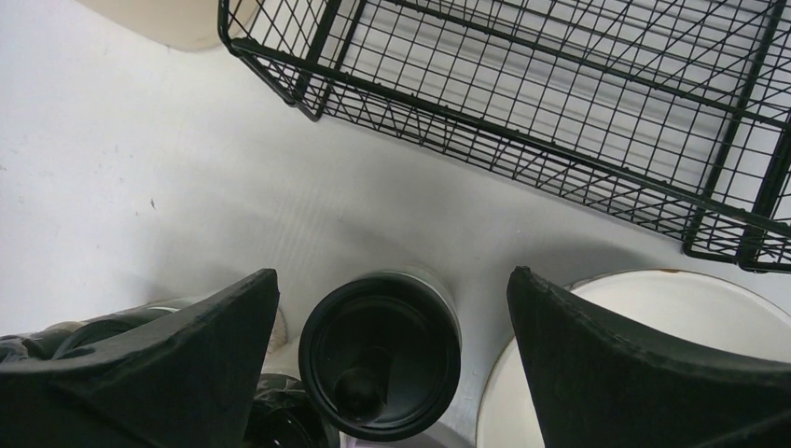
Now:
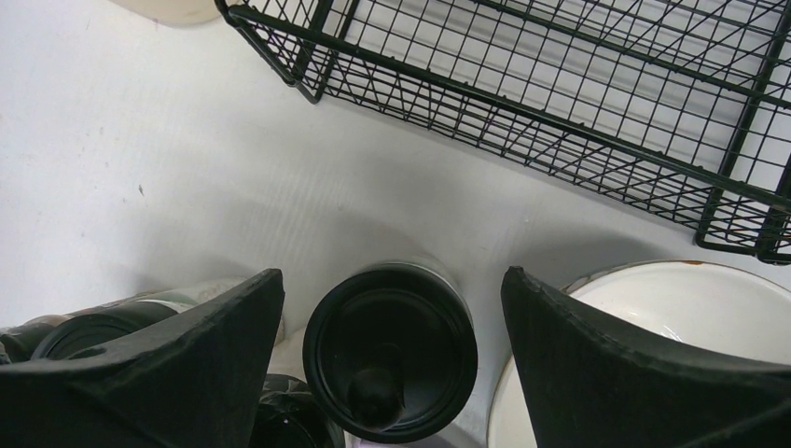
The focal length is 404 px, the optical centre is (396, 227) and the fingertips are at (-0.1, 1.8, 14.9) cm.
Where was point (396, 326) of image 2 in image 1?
[385, 330]
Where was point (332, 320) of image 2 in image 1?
[326, 324]
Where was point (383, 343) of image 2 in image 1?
[373, 346]
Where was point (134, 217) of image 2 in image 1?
[146, 230]
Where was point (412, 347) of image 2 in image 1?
[400, 350]
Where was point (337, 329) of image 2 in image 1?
[330, 332]
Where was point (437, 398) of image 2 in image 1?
[424, 398]
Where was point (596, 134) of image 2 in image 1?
[578, 156]
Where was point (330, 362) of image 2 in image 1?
[324, 363]
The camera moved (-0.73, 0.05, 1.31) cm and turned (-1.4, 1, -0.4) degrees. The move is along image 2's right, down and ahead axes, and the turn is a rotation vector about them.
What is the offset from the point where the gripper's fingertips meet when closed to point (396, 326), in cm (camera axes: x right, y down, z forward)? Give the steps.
Match in image 1: (385, 330)
Lens distortion: small
Corrected for the turn = (385, 330) rotated by (1.4, -1, 0.4) degrees = (377, 320)
Disparity in x = 377 - 396 = -19 px
Pixels from centre = 377 - 396 = -19 px
Depth = (focal length * move right - pixels from centre * move ahead) / disparity = (404 * (-0.73) - (-19) * 1.31) / (-19) = (-294.92 - (-24.89)) / (-19) = -270.03 / (-19) = 14.2 cm
Right of the camera = (x - centre x) * depth / focal length = (396 - 396) * 14.2 / 404 = 0.0 cm
Down from the camera = (y - centre y) * depth / focal length = (326 - 227) * 14.2 / 404 = 3.5 cm
Offset = (right, down, depth) - fingertips = (0.0, 3.5, 14.2) - (-0.1, 1.8, 14.9) = (0.1, 1.7, -0.7) cm
Between the fingers? yes
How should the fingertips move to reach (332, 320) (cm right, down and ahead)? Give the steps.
Match in image 1: (326, 324)
Lens distortion: small
Corrected for the turn = (326, 324) rotated by (1.4, -1, 0.4) degrees = (318, 313)
Disparity in x = 318 - 332 = -14 px
Pixels from centre = 318 - 396 = -78 px
Depth = (focal length * move right - pixels from centre * move ahead) / disparity = (404 * (-0.73) - (-78) * 1.31) / (-14) = (-294.92 - (-102.18)) / (-14) = -192.74 / (-14) = 13.8 cm
Right of the camera = (x - centre x) * depth / focal length = (332 - 396) * 13.8 / 404 = -2.2 cm
Down from the camera = (y - centre y) * depth / focal length = (320 - 227) * 13.8 / 404 = 3.2 cm
Offset = (right, down, depth) - fingertips = (-2.2, 3.2, 13.8) - (-0.1, 1.8, 14.9) = (-2.1, 1.4, -1.1) cm
Between the fingers? maybe
